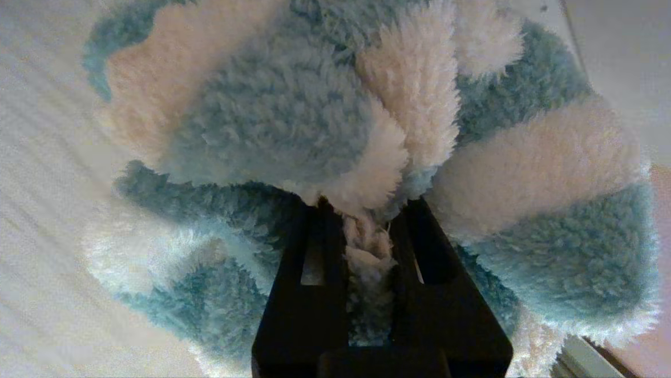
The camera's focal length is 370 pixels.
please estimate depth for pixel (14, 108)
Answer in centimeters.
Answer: 18.6
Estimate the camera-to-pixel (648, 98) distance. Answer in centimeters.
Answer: 18.7
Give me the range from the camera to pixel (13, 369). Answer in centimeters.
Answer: 24.0
